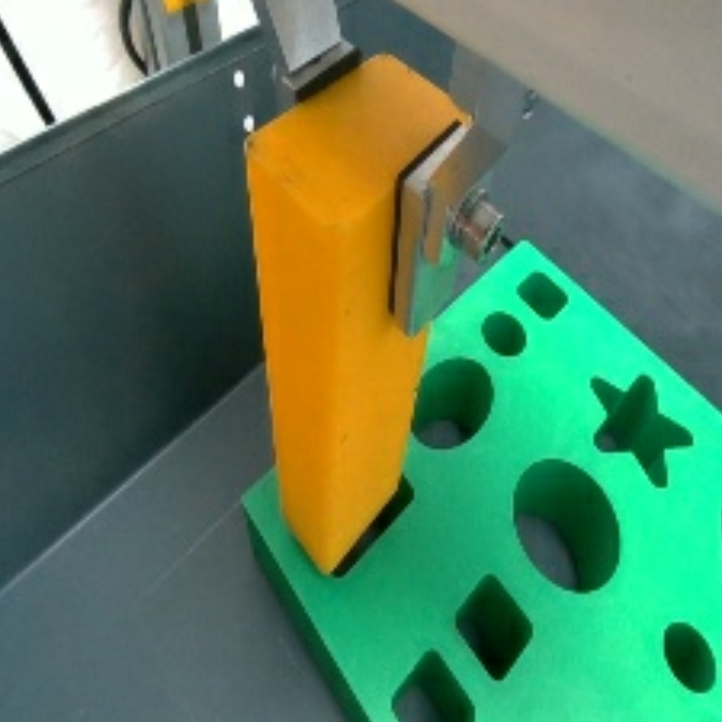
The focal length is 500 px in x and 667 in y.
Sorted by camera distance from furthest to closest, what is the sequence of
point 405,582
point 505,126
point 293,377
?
point 405,582 > point 293,377 > point 505,126

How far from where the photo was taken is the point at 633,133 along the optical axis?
0.07 meters

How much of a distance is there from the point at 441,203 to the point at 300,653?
212 mm

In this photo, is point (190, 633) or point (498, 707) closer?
point (498, 707)

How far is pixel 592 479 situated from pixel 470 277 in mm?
164

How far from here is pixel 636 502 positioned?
0.26 meters

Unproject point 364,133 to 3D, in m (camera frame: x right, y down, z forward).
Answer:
(0.001, -0.041, 0.120)

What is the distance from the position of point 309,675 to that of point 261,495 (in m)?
0.07

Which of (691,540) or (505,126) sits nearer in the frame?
(505,126)

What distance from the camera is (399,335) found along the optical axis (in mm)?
154

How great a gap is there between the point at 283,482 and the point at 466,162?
0.13 m

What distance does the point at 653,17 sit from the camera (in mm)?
62

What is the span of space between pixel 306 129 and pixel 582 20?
68 mm

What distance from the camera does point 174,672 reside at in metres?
0.25

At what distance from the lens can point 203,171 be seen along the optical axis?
0.889 feet

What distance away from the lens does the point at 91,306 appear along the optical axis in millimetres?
251

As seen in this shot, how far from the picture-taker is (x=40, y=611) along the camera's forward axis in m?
0.26

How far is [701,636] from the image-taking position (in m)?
0.23

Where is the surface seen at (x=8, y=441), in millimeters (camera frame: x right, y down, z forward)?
(-176, 30, 243)

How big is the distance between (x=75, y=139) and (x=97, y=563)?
6.66 inches

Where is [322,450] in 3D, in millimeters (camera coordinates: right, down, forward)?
(-13, 22, 165)

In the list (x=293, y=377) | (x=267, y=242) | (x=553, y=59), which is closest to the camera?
(x=553, y=59)

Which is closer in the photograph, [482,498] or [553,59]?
[553,59]
